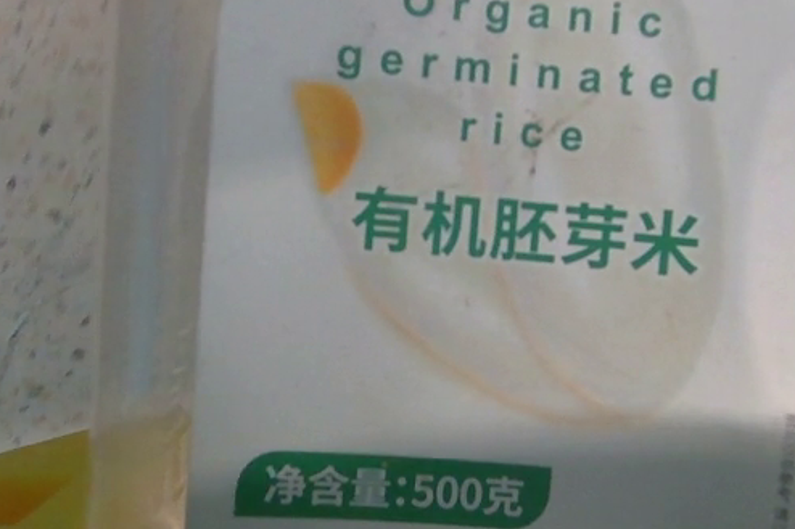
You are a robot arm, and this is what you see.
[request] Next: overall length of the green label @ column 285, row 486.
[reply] That's around 1.1 inches.
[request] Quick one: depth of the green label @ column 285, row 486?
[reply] It's roughly 2.3 inches from the lens.
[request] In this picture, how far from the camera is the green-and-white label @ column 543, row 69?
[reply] 2.3 inches, roughly.
